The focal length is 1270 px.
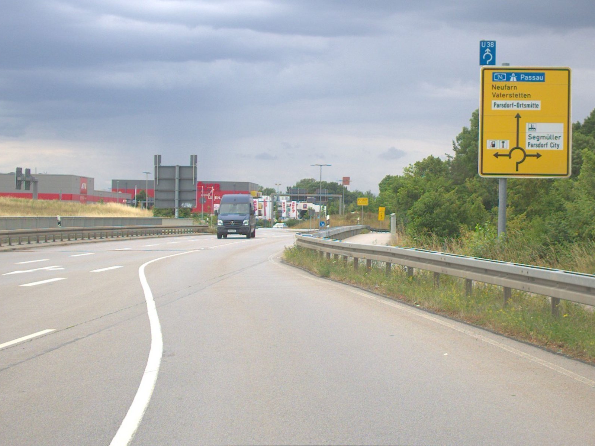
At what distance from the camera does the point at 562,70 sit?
105ft

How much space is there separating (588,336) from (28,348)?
238 inches

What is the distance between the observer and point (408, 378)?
11418mm

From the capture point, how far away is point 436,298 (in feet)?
65.0

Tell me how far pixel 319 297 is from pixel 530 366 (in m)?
9.39

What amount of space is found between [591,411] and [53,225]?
170 ft

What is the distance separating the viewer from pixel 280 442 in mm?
8374

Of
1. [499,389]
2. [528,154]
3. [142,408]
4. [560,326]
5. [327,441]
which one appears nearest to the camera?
[327,441]

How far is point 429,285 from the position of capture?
23.1 metres

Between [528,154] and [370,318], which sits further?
[528,154]

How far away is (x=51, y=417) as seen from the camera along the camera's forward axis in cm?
928

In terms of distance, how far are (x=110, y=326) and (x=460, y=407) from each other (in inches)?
300

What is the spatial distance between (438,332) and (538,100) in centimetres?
1763

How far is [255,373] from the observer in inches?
460

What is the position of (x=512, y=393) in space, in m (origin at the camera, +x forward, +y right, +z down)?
(10.52, 1.77, 1.40)

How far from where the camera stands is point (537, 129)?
3203cm

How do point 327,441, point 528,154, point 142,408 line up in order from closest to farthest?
point 327,441 < point 142,408 < point 528,154

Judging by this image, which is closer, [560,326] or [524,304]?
[560,326]

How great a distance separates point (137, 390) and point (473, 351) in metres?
4.32

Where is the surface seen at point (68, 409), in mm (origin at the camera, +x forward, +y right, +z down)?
(9697, -1741, 1405)

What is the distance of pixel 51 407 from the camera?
9.77 m

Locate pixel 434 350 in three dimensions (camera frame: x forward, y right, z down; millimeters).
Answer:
(13601, 1465, 1354)

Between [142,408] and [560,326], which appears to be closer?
[142,408]
